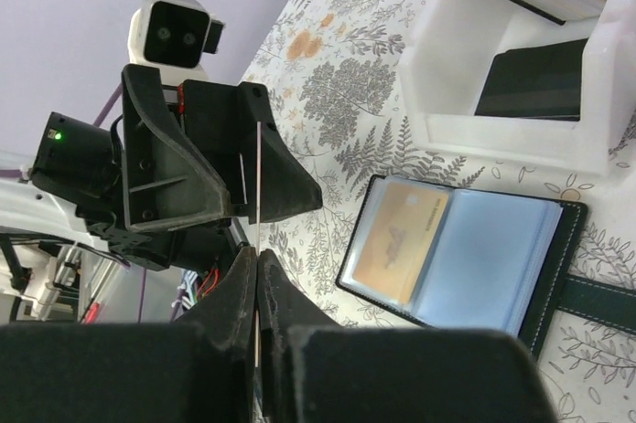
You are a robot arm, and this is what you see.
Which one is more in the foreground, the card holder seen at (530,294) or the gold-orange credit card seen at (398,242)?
The card holder.
